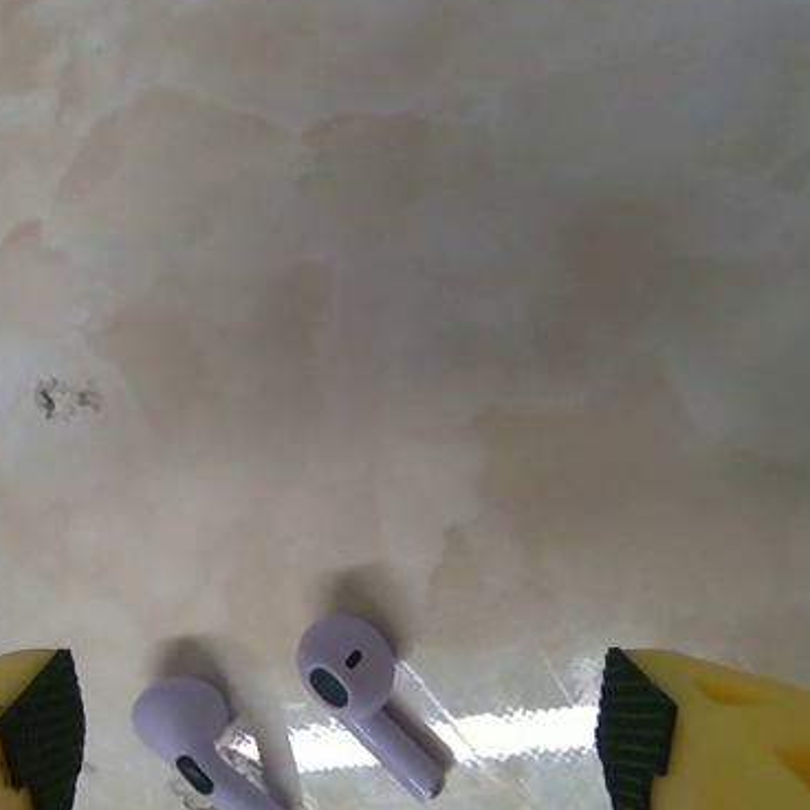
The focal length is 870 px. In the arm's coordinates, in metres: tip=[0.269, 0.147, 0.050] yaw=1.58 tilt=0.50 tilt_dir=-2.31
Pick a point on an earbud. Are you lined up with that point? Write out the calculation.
Earbud: pixel (177, 714)
Spot straight below the gripper: (441, 567)
Gap right in the picture ≈ -0.041 m
Gap up in the picture ≈ -0.027 m
Picture right, in the arm's axes = (cos(yaw), sin(yaw)) = (cos(1.58), sin(1.58)) = (-0.009, 1.000)
Picture up, in the arm's axes = (-sin(yaw), cos(yaw)) = (-1.000, -0.009)
Move = gap right * picture right + gap up * picture up = -0.041 * (-0.009, 1.000) + (-0.027) * (-1.000, -0.009) = (0.027, -0.041) m
New position = tip + move = (0.269, 0.147) + (0.027, -0.041) = (0.296, 0.106) m
Length of the move = sqrt(0.027^2 + (-0.041)^2) = 0.049 m
Lined up (within 0.02 m)? 0.049 >= 0.02, so no
